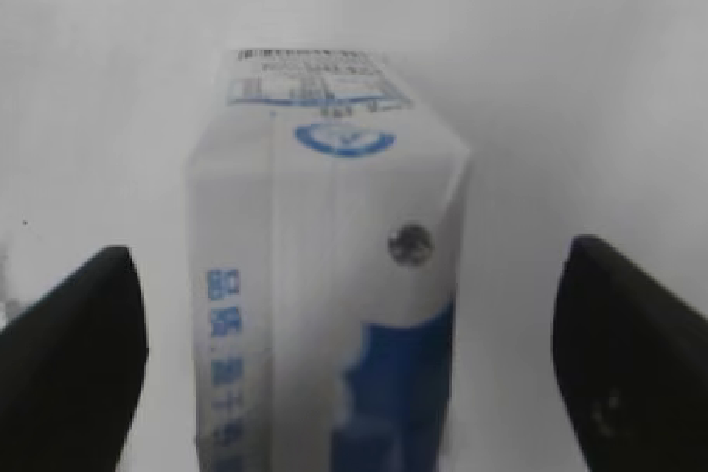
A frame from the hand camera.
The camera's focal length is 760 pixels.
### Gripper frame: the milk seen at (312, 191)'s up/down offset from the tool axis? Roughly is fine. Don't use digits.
Up three centimetres

